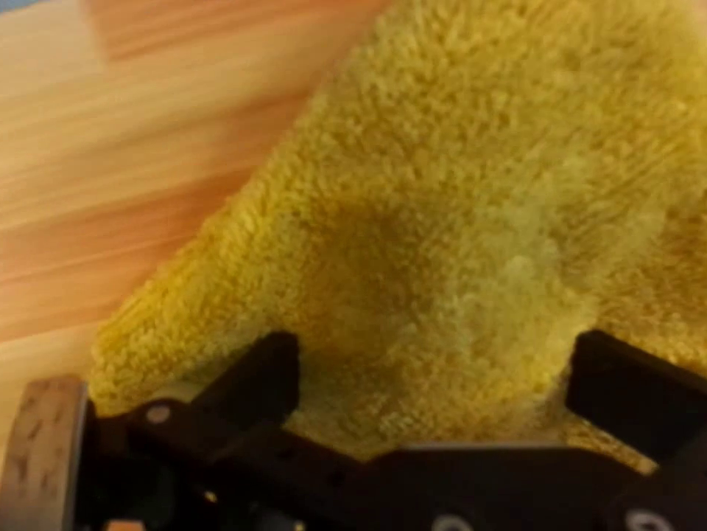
Depth ordering question: the cloth located at [487, 192] in front of point [574, 457] relative to the camera? no
distance camera point [250, 74] 11.9 cm
What's the depth of point [184, 361] in this frame? 13.0 cm
What's the camera's distance to point [481, 254]? 12.6 cm
Can you see whether point [409, 41] or point [481, 418] is farther from the camera? point [481, 418]
Depth estimate for point [141, 192], please. 12.9 cm
what's the real distance point [481, 254] to the cloth located at [487, 192] 1.4 cm
